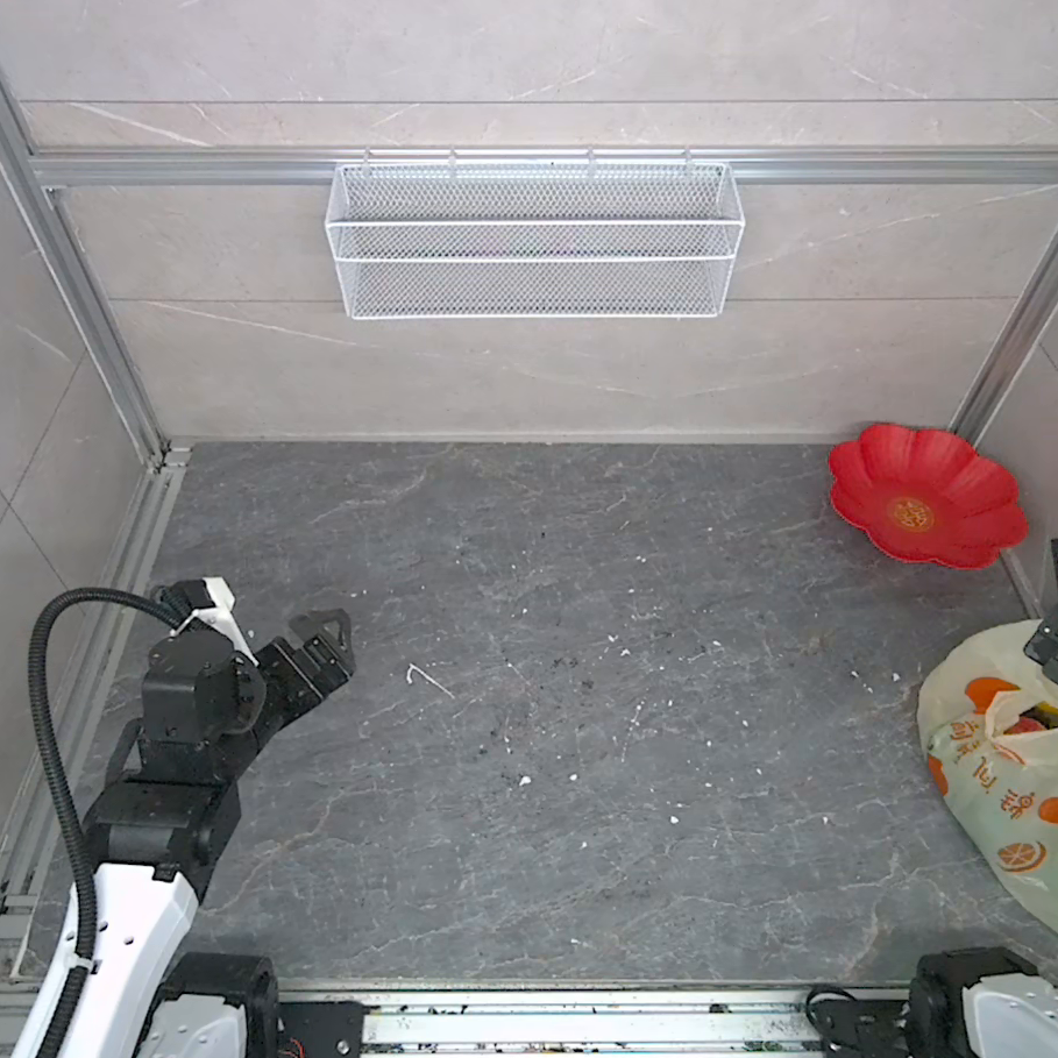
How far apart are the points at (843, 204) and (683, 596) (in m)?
0.503
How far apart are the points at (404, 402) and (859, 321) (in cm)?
62.4
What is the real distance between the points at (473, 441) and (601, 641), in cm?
37.2
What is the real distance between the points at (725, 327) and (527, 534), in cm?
38.0
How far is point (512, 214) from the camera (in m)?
0.999
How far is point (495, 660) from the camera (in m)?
1.012
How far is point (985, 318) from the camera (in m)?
1.110
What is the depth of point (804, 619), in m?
1.045
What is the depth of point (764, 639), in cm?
102.6
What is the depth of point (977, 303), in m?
1.096
